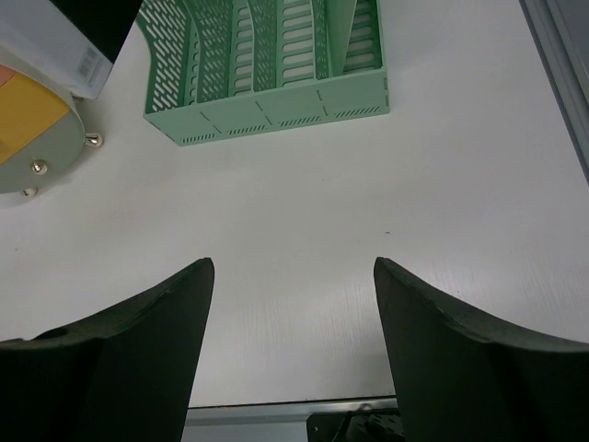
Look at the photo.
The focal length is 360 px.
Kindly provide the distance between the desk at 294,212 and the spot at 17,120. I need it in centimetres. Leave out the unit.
40.6

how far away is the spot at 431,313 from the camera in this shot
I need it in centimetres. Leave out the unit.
8.9

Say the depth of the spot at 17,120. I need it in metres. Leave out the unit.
0.492

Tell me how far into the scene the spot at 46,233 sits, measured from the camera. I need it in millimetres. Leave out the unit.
603

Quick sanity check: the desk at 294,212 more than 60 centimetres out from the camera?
nope

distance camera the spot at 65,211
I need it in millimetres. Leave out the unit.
603

